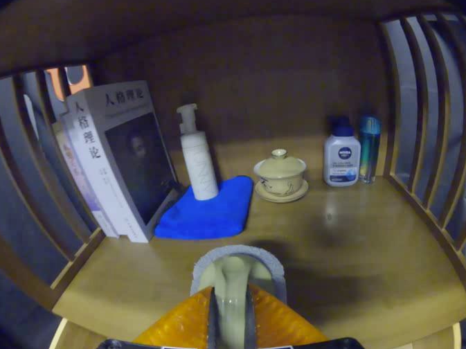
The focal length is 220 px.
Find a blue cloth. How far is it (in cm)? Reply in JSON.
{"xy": [197, 219], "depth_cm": 32.0}
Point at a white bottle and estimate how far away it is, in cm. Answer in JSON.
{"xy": [342, 145], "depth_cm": 32.1}
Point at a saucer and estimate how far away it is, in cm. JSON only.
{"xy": [299, 194], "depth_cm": 34.4}
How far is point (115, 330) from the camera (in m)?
0.180
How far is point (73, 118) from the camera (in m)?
0.211
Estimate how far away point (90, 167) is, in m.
0.254
